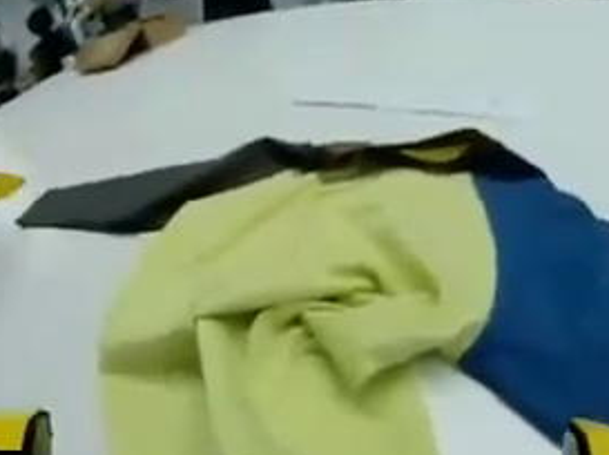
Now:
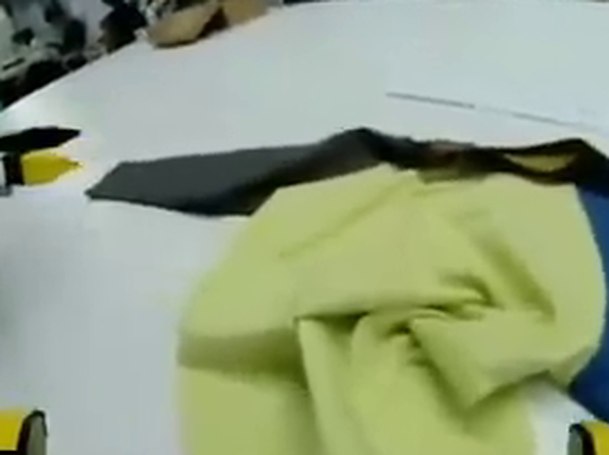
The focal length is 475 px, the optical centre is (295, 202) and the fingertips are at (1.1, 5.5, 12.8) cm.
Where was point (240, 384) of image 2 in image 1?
[154, 385]
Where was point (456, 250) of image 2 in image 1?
[349, 245]
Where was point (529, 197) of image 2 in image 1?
[424, 188]
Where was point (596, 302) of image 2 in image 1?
[485, 280]
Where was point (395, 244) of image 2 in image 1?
[291, 243]
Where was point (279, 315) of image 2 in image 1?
[181, 317]
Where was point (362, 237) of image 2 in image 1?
[261, 240]
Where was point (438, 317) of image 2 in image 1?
[328, 308]
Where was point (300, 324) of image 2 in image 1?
[198, 324]
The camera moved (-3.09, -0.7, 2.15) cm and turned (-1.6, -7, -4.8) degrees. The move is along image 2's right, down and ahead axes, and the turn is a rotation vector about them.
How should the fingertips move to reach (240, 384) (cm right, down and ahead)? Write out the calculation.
In image 1: (154, 385)
Lens distortion: too large to triangulate
Depth ≈ 26.3 cm
Right of the camera ≈ -3.3 cm
Down from the camera ≈ 10.7 cm
Offset = (right, down, depth) - fingertips = (-3.3, 10.7, 26.3) - (1.1, 5.5, 12.8) = (-4.4, 5.2, 13.5) cm
Would the fingertips close on that exact spot? no
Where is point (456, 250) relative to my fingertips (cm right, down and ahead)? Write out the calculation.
In image 1: (349, 245)
Lens distortion: too large to triangulate
Depth ≈ 28.6 cm
Right of the camera ≈ 10.1 cm
Down from the camera ≈ 3.0 cm
Offset = (right, down, depth) - fingertips = (10.1, 3.0, 28.6) - (1.1, 5.5, 12.8) = (9.0, -2.5, 15.8) cm
Would the fingertips close on that exact spot? no
